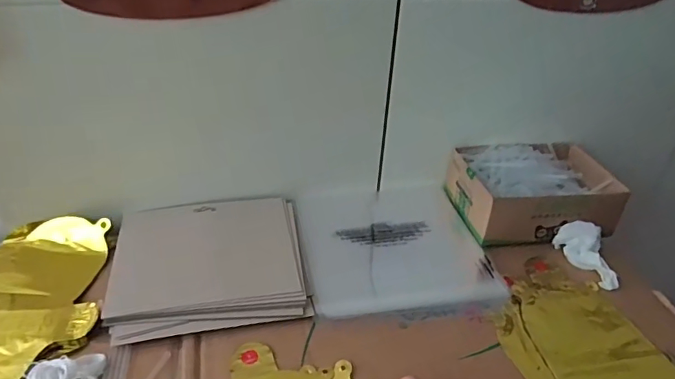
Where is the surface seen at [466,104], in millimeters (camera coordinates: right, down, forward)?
(252, -167, 952)

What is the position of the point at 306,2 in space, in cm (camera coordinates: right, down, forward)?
(-4.6, -28.0, 72.7)

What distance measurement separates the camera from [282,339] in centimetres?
47.8

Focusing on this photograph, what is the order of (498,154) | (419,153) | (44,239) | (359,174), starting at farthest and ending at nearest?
(419,153) → (359,174) → (498,154) → (44,239)

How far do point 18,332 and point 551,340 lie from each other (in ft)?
1.689

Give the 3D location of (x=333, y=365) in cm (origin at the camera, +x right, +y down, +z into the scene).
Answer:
(-0.4, 16.4, 45.6)

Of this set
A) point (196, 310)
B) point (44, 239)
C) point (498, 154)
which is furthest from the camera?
point (498, 154)

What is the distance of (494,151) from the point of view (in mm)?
646

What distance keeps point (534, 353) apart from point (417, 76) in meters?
0.618

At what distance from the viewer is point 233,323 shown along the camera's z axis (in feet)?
1.597

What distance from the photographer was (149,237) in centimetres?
57.5

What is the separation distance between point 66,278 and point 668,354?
0.628m

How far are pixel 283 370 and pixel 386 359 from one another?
97 mm

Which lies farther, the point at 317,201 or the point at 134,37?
the point at 317,201

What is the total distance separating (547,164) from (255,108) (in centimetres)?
44.1

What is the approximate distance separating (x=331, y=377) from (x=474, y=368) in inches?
5.37

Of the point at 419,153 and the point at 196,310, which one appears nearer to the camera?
the point at 196,310

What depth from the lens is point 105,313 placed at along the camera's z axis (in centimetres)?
50.5

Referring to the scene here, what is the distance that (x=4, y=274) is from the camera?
0.529m

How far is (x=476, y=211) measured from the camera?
0.600 m

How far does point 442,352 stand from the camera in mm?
476

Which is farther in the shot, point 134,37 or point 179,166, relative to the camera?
point 179,166

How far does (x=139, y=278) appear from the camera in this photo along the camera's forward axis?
0.550 metres
